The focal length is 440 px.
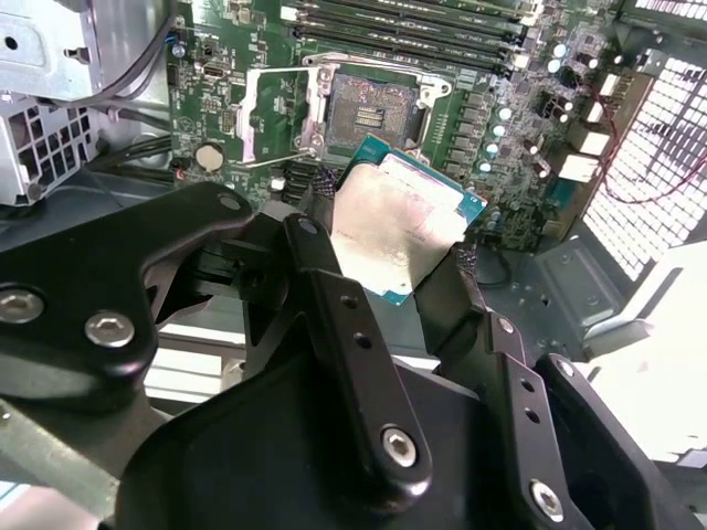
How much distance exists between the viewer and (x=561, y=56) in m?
0.284

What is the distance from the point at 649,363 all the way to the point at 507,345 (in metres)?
0.193

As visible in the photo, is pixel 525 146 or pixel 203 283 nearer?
pixel 203 283

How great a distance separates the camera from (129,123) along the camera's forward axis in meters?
0.337

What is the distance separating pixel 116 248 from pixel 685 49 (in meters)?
0.302

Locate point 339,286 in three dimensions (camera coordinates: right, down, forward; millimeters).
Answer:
(-2, 5, 89)

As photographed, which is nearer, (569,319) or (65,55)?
(65,55)

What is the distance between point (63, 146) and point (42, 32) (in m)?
0.105

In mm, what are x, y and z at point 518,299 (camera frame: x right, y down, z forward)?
(122, 27, 321)

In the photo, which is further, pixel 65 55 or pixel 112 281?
pixel 65 55

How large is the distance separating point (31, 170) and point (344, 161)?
8.02 inches

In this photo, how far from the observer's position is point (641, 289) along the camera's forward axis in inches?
9.30

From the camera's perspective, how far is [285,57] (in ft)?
0.957

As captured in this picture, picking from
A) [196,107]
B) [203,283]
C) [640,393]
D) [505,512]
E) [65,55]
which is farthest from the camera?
[196,107]

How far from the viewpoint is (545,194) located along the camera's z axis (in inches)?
13.54

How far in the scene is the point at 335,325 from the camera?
3.10 inches

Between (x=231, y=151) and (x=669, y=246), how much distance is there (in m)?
0.289

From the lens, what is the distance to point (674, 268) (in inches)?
8.75

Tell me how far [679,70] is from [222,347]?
11.72 inches

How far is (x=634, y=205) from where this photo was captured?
264 millimetres

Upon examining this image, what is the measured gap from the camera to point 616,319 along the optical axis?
0.802 feet

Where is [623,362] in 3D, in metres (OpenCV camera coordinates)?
(0.153, 0.056, 0.245)

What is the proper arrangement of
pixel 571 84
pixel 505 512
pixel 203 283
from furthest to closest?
pixel 571 84
pixel 203 283
pixel 505 512
